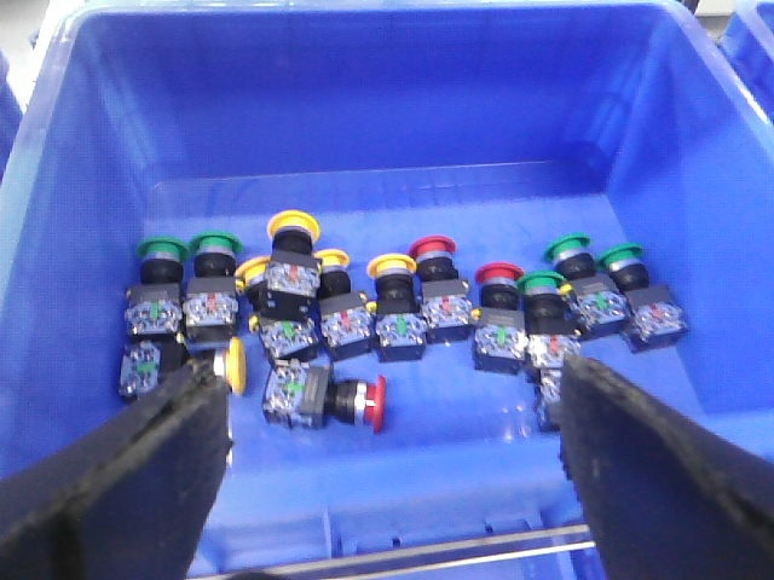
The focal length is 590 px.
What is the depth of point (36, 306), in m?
0.291
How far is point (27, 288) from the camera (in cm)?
28.4
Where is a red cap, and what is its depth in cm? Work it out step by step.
Position in the image: (498, 268)
Edge pixels: (475, 274), (523, 269)
Span in the image = √((523 - 475)² + (274 - 269)²) = 48 px
Actual span ≈ 3.6 cm
Distance from the camera = focal length · actual span / span in the image = 590 · 3.6 / 48 = 44.2 cm
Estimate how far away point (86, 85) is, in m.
0.382
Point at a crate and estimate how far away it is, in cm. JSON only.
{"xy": [503, 127], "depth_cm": 51.2}
